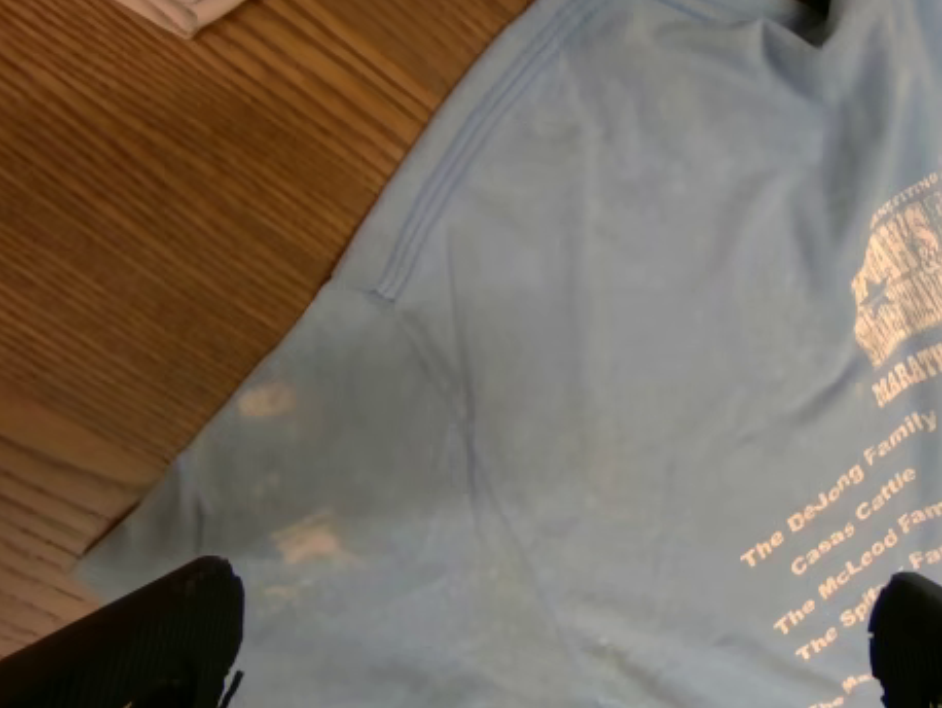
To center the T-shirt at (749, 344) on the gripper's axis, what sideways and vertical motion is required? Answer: Move the gripper 7.7 centimeters right and 4.2 centimeters down.
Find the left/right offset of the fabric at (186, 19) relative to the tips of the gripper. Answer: Around 11.7 centimeters left.
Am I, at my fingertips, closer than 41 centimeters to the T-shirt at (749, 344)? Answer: Yes.
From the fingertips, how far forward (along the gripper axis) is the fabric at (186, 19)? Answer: It's 16.1 centimeters.
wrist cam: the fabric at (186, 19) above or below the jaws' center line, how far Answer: Target offset 7.7 centimeters up.
